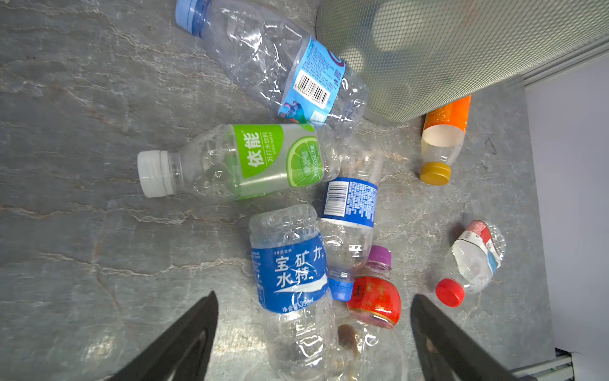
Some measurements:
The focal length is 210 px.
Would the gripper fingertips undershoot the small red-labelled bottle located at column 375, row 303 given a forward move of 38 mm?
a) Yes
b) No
a

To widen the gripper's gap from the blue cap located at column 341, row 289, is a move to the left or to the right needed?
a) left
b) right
a

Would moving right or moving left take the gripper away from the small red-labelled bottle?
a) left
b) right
a

